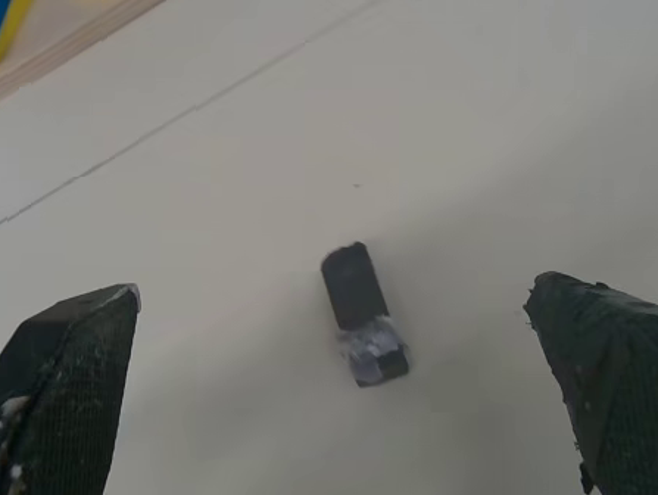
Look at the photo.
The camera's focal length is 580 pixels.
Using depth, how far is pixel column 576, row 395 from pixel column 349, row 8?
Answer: 18.0 centimeters
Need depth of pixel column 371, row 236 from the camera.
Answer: 17.9 centimeters
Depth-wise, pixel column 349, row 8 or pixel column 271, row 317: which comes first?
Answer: pixel column 271, row 317
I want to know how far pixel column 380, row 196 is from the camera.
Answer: 18.5 centimeters
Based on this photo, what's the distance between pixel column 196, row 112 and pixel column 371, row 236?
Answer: 9.0 centimeters
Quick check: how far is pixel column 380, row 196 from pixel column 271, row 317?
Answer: 5.1 centimeters
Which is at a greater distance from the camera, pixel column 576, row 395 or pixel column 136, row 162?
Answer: pixel column 136, row 162
